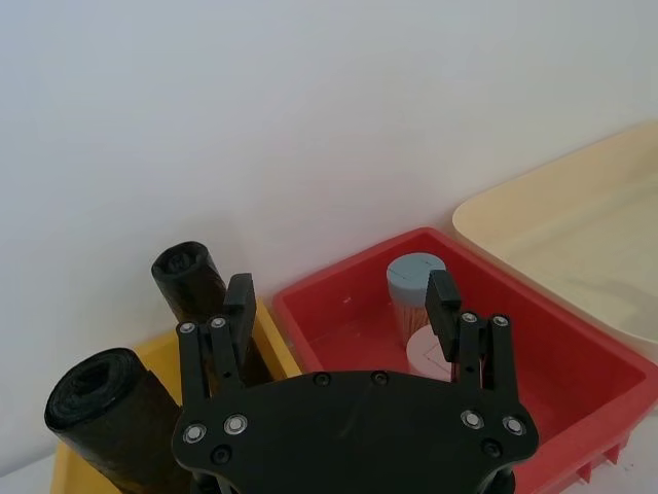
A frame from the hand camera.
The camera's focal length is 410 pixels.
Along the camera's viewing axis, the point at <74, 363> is 37.5 centimeters out.
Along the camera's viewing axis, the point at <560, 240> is 50.2 centimeters out.
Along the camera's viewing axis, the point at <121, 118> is 28.8 centimeters out.
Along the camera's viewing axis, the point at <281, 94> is 32.6 centimeters out.
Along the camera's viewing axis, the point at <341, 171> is 37.5 centimeters out.
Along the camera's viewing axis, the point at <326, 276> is 40.9 centimeters out.
